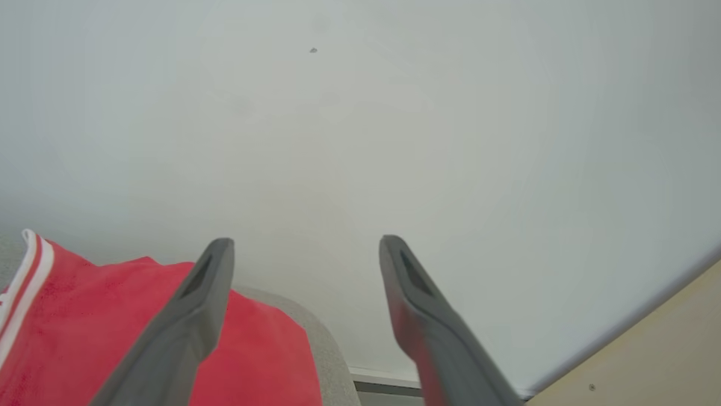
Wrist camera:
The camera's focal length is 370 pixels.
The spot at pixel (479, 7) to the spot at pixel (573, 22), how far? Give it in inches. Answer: approximately 4.3 inches
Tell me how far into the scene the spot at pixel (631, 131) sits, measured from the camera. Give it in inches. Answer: approximately 19.9 inches
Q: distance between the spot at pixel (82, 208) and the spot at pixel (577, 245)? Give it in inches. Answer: approximately 27.1 inches
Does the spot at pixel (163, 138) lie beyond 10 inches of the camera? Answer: yes
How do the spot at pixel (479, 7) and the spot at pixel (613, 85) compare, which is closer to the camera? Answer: the spot at pixel (479, 7)
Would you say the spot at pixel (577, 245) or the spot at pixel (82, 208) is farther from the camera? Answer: the spot at pixel (577, 245)
